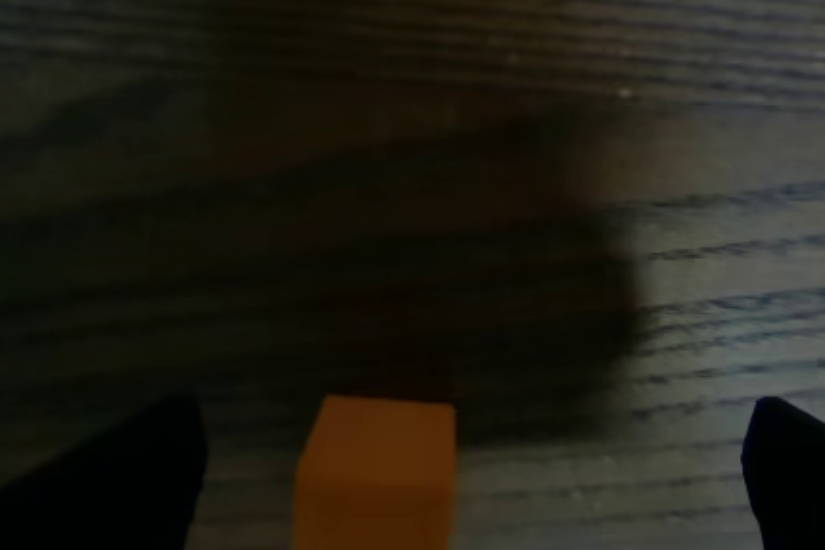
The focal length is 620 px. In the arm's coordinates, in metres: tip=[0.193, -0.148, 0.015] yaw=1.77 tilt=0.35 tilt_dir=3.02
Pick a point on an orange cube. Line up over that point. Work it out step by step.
Orange cube: pixel (378, 460)
Where the gripper would land: (461, 370)
Offset right in the picture ≈ -0.014 m
Offset up in the picture ≈ -0.008 m
Picture right, in the arm's axes = (cos(yaw), sin(yaw)) = (cos(1.77), sin(1.77)) = (-0.198, 0.980)
Picture up, in the arm's axes = (-sin(yaw), cos(yaw)) = (-0.980, -0.198)
Move = offset right × picture right + offset up × picture up = -0.014 × (-0.198, 0.980) + (-0.008) × (-0.980, -0.198) = (0.011, -0.012) m
Target = tip + move = (0.193, -0.148) + (0.011, -0.012) = (0.204, -0.160) m
Distance to move = √(0.011² + (-0.012)²) = 0.016 m
Already lined up (within 0.02 m)? 0.016 < 0.02, so yes
